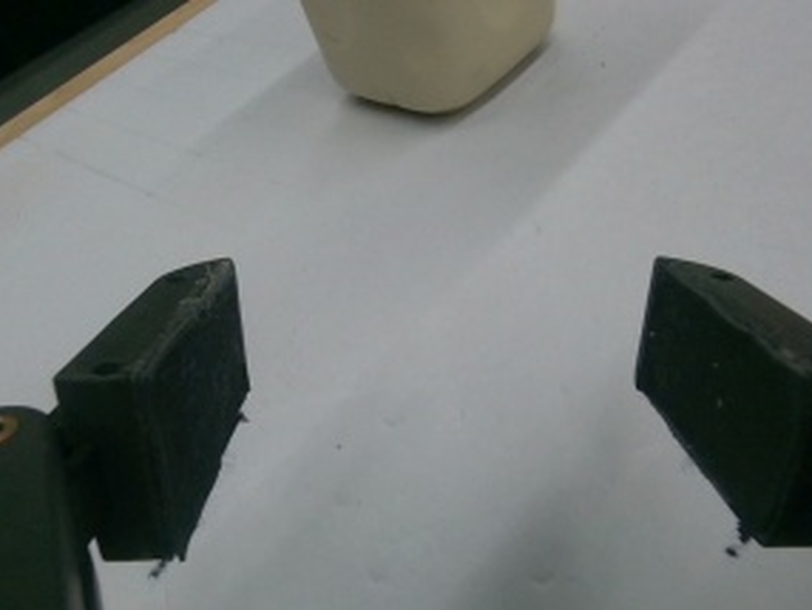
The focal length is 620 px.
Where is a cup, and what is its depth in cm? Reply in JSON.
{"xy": [427, 49], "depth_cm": 22.0}
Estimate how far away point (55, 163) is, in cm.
31.9
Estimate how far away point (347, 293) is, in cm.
19.7
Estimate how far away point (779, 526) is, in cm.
8.1
